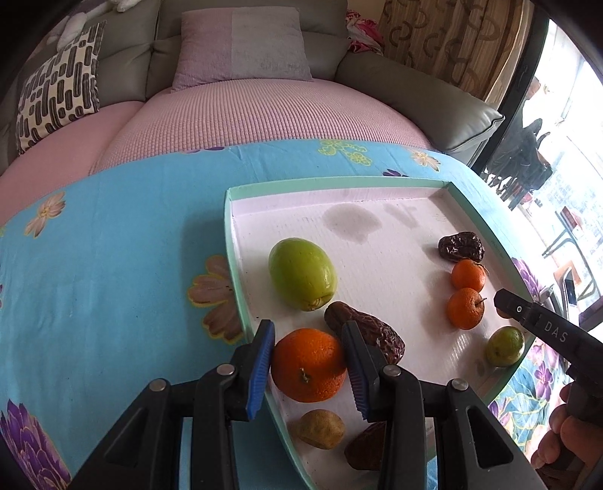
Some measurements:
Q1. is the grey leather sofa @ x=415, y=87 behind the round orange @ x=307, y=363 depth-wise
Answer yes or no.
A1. Yes

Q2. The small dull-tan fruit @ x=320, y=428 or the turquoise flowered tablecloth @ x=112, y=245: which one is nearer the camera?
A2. small dull-tan fruit

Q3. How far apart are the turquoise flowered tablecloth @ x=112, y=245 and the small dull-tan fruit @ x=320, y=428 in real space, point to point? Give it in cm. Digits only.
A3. 21.5

